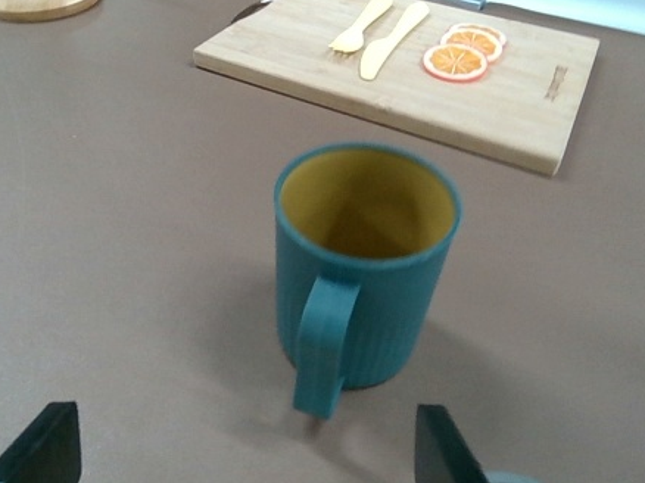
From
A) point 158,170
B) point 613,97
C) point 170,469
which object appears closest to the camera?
point 170,469

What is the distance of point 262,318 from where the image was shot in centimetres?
32.1

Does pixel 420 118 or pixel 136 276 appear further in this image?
pixel 420 118

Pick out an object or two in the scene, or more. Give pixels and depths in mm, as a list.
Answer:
- cup [364,267]: 228 mm

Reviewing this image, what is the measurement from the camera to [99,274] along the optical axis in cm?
33.4

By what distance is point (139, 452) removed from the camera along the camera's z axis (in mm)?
260

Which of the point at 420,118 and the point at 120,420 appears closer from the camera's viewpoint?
the point at 120,420

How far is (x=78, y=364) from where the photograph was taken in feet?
0.95

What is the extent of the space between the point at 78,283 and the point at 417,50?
0.37m

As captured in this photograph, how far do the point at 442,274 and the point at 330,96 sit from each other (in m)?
0.20

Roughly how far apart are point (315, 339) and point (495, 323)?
149 mm

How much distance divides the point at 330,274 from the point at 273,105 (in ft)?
0.94

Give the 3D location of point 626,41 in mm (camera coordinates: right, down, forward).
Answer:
(325, -214, 623)

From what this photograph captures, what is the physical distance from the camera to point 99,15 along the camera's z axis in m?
0.59

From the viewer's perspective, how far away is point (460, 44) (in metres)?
0.53

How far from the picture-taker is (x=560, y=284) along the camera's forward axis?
14.07 inches

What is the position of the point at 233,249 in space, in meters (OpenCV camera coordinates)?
(-0.057, 0.005, 0.358)

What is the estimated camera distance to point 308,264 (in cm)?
23.9
